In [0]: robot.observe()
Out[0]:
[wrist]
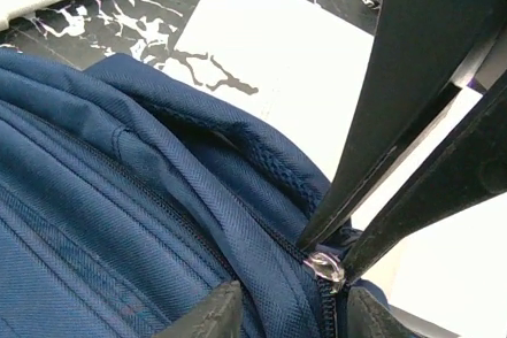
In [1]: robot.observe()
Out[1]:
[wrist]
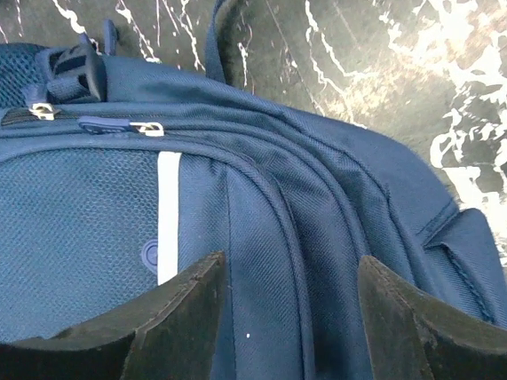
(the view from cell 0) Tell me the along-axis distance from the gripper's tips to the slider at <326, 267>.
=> 1.1 cm.
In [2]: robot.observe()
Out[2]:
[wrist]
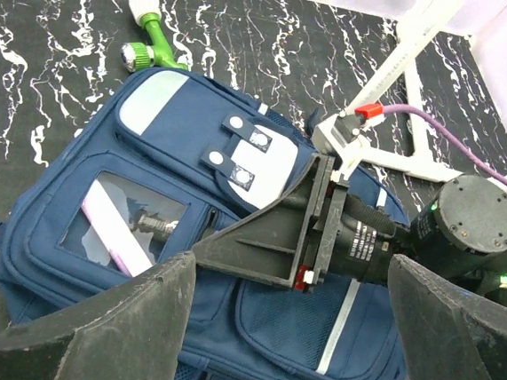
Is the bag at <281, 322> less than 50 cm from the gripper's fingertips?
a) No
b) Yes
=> b) Yes
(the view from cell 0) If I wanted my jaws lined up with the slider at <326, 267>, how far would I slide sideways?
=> Right by 1.1 cm.
